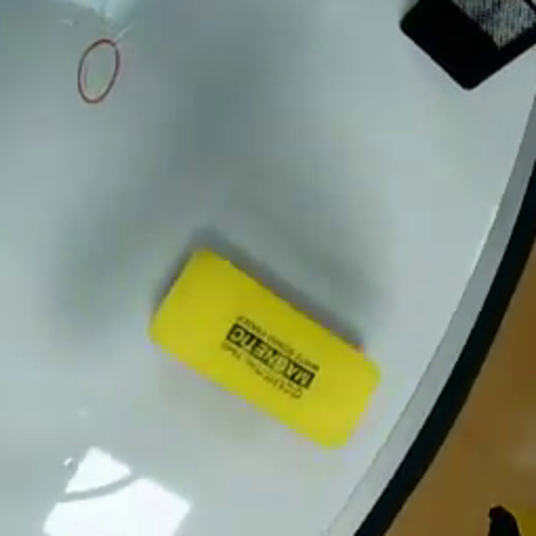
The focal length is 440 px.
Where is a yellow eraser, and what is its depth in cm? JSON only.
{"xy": [221, 322], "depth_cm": 19.8}
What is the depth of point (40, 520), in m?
0.202
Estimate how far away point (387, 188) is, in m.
0.243
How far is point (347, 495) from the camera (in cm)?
23.5
